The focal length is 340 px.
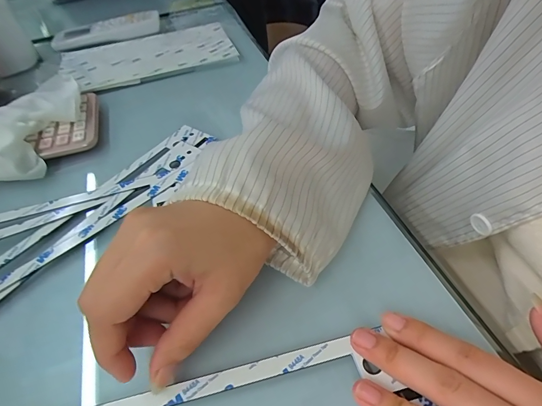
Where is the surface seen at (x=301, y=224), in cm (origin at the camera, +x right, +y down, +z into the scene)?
(1.8, 1.3, 20.3)

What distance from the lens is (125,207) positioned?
0.281 m

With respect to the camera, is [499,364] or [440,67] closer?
[499,364]

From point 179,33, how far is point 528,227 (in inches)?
20.09

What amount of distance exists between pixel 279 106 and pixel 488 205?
0.164m

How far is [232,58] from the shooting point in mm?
445

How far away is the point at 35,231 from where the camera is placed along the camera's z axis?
10.73 inches

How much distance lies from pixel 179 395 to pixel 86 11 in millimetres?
897

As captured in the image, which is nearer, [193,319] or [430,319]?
[193,319]

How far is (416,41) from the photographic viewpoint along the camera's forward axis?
25.8 cm

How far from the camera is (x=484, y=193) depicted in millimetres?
238

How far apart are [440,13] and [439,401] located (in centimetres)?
23.8

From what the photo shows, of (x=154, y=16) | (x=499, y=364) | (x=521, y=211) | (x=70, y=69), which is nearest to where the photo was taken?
(x=499, y=364)

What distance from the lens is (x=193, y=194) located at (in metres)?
0.200

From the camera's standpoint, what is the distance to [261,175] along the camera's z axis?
19.8 cm

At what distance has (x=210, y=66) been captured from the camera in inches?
17.45

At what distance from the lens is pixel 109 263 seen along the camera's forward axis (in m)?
0.170

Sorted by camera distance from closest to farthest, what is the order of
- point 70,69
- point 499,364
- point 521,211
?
1. point 499,364
2. point 521,211
3. point 70,69

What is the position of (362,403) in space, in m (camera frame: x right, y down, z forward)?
(0.046, 0.101, 0.171)

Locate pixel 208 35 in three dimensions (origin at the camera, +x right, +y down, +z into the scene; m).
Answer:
(-0.093, -0.250, 0.508)

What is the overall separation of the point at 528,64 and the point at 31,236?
36.8 cm

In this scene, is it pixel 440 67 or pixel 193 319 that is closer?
pixel 193 319

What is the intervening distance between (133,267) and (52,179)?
0.789ft
